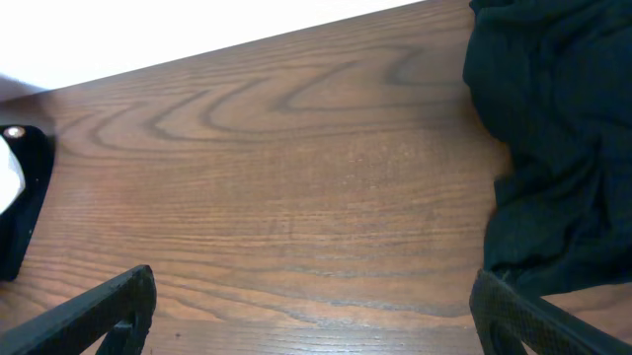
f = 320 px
### How far is the black garment at (547,72) from the end effector fingertips? (Unit: centimeters) Answer in JSON.
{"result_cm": 29.5}

